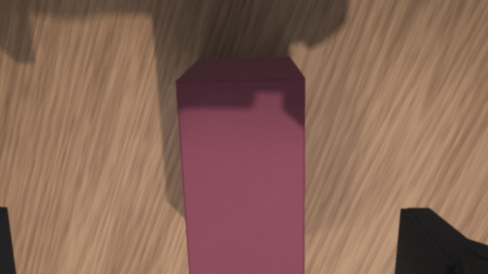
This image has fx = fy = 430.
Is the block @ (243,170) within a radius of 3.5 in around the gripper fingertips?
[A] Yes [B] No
[A] Yes
